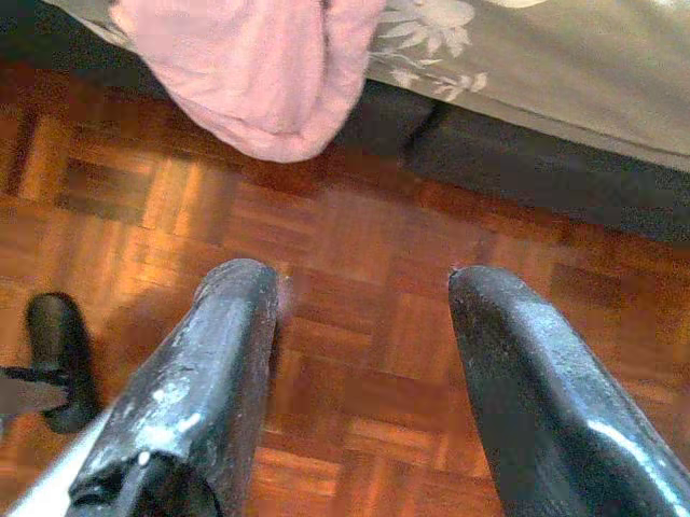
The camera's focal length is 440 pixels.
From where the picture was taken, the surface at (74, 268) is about 681 mm away.
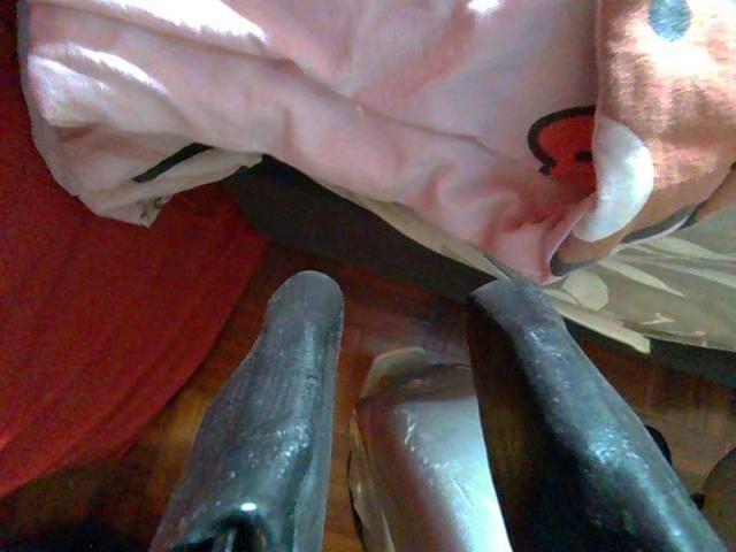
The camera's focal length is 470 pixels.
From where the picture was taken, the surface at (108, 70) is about 164 mm away.
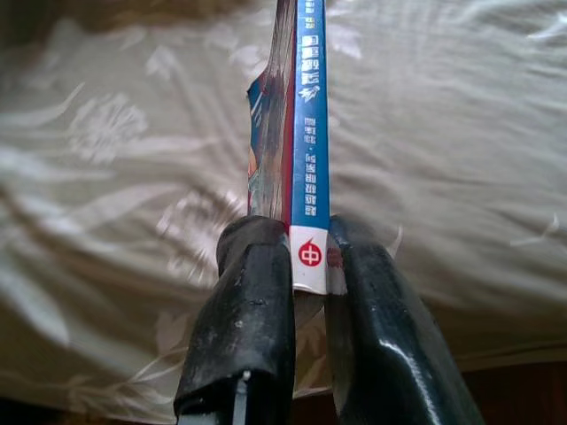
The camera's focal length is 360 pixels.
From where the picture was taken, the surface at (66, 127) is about 285 mm away.
